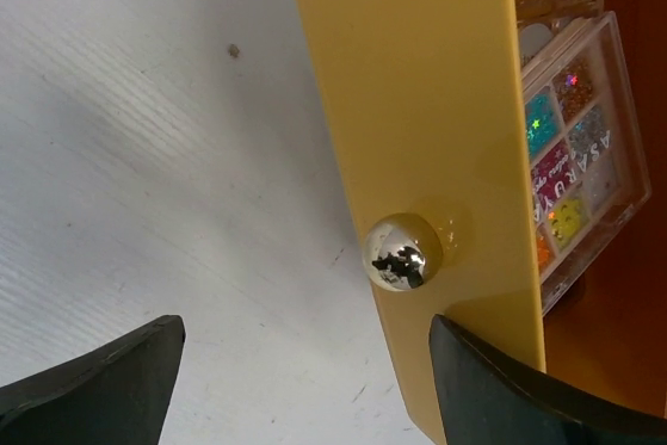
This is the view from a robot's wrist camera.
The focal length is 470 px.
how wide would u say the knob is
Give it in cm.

2.2 cm

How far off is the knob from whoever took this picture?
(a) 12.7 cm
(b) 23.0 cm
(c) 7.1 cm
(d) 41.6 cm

(a)

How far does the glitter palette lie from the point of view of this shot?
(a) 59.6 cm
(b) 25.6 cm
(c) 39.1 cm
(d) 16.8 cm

(d)

